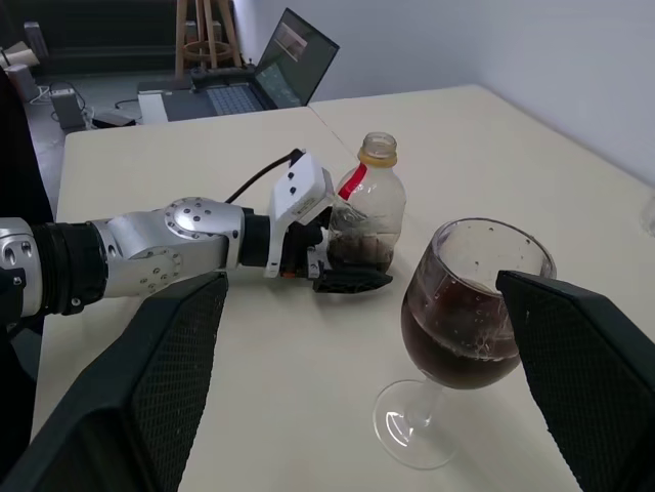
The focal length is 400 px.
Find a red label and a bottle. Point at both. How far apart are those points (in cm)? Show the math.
Red label: at (346, 190), depth ≈ 35.3 cm
Bottle: at (369, 200), depth ≈ 34.9 cm
Difference across the image ≈ 2.2 cm
Depth difference = 35.3 - 34.9 = 0.4 cm
Distance = √(difference across the image² + depth difference²) = √(2.2² + 0.4²) = 2.2 cm
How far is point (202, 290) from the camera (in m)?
0.084
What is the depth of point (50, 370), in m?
0.308
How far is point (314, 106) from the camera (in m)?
0.745
